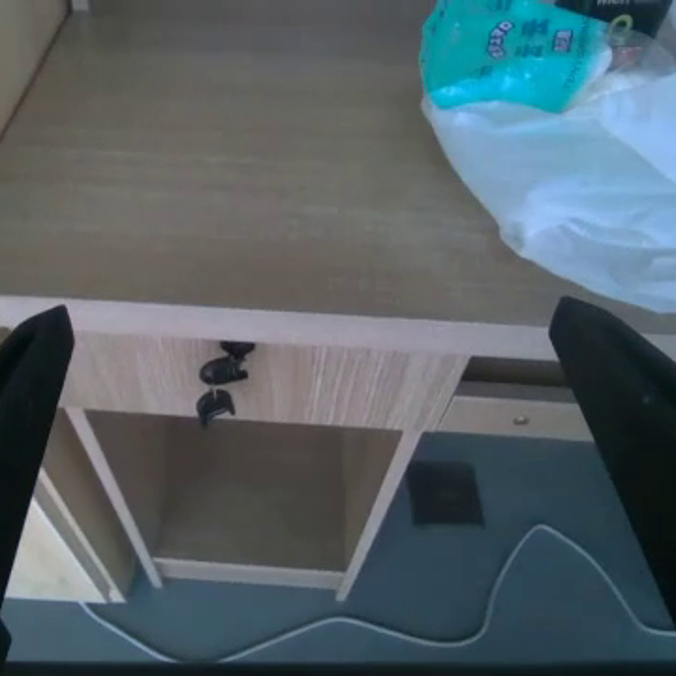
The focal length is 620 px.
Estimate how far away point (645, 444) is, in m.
0.097
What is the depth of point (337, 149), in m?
0.410
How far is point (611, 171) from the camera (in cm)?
28.8
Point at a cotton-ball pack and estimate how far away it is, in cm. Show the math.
Position in the image: (506, 55)
Opposite edges: (421, 52), (598, 58)
Span in the image = √((598 − 421)² + (58 − 52)²) = 177 px
Real span ≈ 9.9 cm
Depth = focal length × real span / span in the image = 620 × 9.9 / 177 = 34.7 cm
